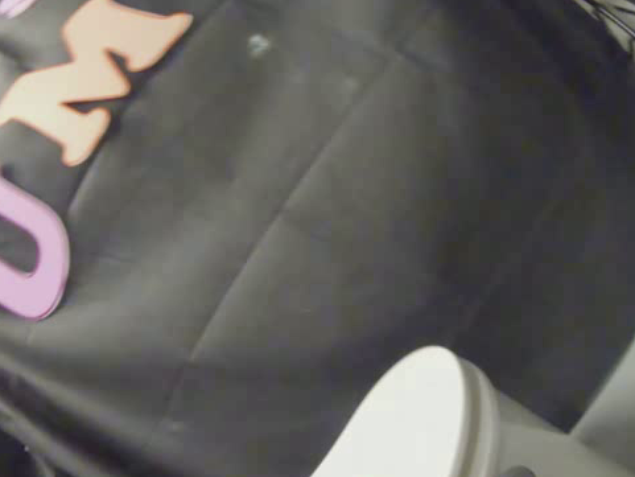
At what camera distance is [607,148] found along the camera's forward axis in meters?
0.564

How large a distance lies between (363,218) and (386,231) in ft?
0.123

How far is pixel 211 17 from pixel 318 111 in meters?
0.296

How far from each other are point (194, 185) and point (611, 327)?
706 mm

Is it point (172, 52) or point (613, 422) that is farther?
point (172, 52)

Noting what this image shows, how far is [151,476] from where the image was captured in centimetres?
63.6

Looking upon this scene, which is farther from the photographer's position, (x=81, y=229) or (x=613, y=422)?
(x=81, y=229)

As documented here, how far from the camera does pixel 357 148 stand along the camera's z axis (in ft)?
1.901

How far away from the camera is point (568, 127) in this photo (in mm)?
558

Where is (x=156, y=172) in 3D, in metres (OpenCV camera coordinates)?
(-0.257, -0.124, 0.628)

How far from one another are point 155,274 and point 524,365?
0.603 meters

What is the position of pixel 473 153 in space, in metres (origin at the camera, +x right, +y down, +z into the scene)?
(0.211, -0.143, 0.563)

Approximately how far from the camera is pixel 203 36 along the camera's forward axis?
0.606 m

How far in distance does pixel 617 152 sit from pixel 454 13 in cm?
37.3

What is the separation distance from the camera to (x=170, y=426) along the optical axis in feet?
2.137

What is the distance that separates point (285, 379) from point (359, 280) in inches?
8.28

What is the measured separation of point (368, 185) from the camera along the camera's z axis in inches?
22.87

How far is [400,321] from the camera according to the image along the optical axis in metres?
0.591

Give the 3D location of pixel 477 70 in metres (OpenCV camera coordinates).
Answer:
(0.213, -0.295, 0.554)

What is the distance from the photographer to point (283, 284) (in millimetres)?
606

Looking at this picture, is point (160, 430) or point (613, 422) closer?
point (613, 422)
